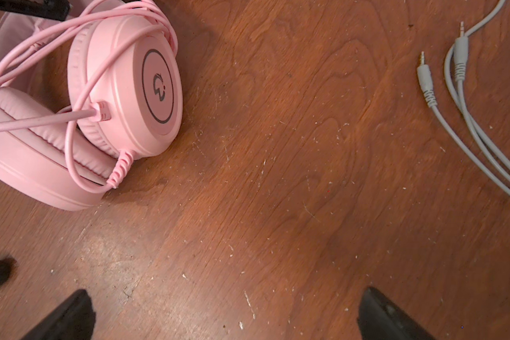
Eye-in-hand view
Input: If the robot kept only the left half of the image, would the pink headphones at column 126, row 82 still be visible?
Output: Yes.
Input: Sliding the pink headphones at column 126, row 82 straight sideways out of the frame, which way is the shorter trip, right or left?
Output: Left.
